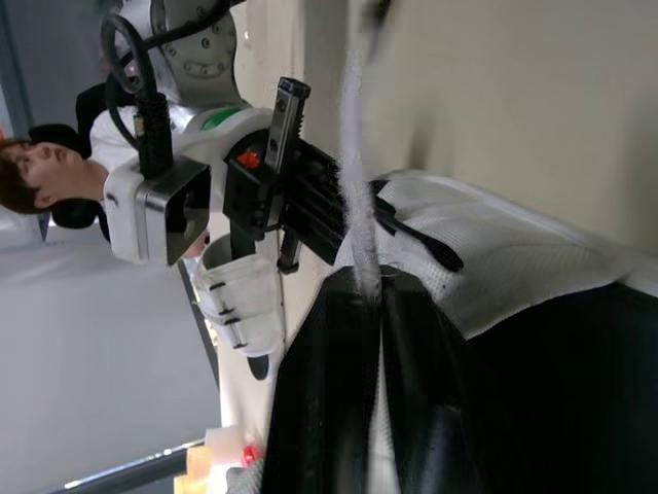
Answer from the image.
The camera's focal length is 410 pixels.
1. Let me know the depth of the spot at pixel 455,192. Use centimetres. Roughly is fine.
15
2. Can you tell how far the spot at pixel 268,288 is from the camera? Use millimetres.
353
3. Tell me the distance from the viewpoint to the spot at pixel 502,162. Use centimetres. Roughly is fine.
15
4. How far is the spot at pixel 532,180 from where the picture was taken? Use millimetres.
136
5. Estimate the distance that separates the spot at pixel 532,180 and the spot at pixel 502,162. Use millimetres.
16
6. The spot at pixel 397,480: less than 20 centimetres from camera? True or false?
true
